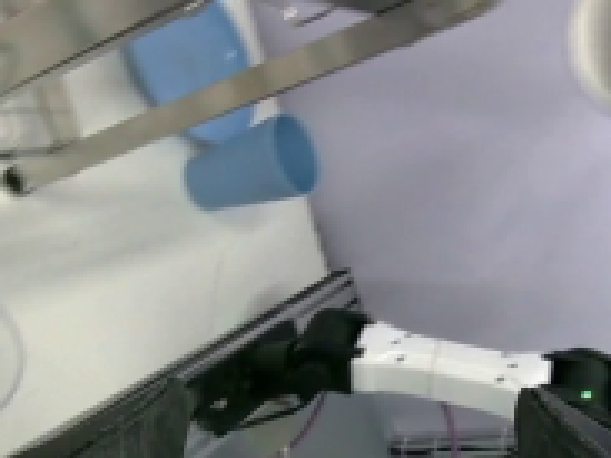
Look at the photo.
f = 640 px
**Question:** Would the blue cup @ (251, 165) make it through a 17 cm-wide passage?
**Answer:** Yes

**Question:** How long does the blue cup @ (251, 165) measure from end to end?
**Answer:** 14.3 cm

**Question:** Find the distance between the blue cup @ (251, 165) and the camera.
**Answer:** 64.0 cm

